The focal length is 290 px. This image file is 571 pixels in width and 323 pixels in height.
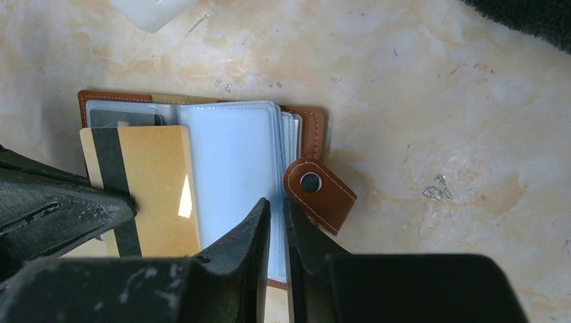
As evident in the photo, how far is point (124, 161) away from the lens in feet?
0.50

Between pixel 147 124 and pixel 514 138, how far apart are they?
177 mm

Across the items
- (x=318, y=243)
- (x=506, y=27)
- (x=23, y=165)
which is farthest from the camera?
(x=23, y=165)

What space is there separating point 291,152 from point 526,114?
9.9 centimetres

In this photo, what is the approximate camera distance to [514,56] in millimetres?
114

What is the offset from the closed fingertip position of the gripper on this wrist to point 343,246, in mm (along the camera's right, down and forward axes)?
(35, 23, 5)

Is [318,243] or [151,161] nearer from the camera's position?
[318,243]

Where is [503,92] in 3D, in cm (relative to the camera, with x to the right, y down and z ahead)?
(8.9, -2.9, 11.7)

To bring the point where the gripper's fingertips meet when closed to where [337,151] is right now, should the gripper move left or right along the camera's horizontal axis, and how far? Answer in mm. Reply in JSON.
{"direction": "right", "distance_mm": 29}

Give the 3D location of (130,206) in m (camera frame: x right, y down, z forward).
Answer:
(-0.084, 0.023, 0.156)

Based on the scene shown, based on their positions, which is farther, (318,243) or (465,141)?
(465,141)

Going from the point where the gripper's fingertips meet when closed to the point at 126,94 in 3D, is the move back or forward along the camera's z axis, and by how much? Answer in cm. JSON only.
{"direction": "forward", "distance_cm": 2.6}

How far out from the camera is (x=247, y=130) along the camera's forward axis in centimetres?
14.4

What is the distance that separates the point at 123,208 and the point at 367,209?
0.13 meters

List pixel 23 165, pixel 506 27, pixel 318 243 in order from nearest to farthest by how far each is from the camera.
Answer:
pixel 318 243
pixel 506 27
pixel 23 165

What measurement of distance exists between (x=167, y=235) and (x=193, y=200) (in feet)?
0.09

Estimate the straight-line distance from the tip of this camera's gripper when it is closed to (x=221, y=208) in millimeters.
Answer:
33

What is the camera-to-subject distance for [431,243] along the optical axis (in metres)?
0.14

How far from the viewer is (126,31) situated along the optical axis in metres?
0.17

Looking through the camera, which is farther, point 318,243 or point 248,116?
point 248,116

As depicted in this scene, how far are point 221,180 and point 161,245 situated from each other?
0.187ft

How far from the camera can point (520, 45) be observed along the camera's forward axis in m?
0.11

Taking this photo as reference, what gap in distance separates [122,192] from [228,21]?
0.11 metres

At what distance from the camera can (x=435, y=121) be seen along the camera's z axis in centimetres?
12.8

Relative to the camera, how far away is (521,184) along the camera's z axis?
12.2 centimetres

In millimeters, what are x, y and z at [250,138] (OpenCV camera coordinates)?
(-17, -12, 144)

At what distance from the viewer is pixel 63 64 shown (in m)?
0.19
